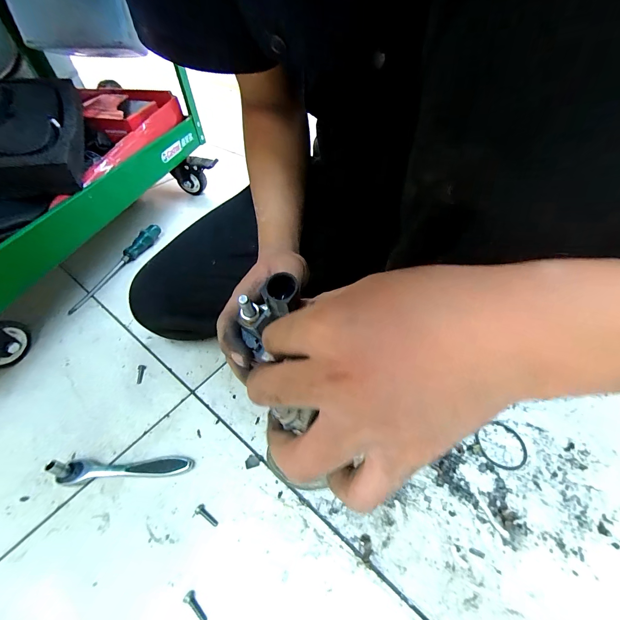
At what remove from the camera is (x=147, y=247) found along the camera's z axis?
25.09 inches

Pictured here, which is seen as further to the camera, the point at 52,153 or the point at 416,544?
the point at 52,153

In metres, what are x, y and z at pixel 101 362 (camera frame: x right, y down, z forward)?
(-0.319, 0.079, 0.450)

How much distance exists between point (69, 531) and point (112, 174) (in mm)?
528

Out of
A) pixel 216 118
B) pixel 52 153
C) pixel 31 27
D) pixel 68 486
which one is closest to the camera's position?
pixel 68 486

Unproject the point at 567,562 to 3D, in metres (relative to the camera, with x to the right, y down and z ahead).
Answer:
(0.256, 0.250, 0.288)

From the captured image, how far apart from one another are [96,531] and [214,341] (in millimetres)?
256

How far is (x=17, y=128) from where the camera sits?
490 millimetres

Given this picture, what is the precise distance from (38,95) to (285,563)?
2.942 feet

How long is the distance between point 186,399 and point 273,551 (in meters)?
0.213

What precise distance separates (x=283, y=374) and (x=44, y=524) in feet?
1.282

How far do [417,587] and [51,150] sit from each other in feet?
2.467

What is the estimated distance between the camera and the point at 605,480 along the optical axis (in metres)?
0.333

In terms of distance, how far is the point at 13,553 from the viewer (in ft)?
0.993

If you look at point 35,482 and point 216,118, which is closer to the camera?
point 35,482

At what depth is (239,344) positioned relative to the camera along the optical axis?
19.9 centimetres

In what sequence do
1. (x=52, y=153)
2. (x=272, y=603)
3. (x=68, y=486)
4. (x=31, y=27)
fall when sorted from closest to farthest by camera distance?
(x=272, y=603), (x=68, y=486), (x=52, y=153), (x=31, y=27)

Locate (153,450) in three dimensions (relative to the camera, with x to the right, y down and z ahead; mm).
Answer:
(-195, 175, 367)

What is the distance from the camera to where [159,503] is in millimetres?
331

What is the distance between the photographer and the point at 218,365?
44.7 centimetres

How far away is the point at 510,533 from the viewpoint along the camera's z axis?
305 millimetres

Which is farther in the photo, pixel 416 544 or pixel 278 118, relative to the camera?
pixel 278 118

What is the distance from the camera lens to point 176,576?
0.289 metres
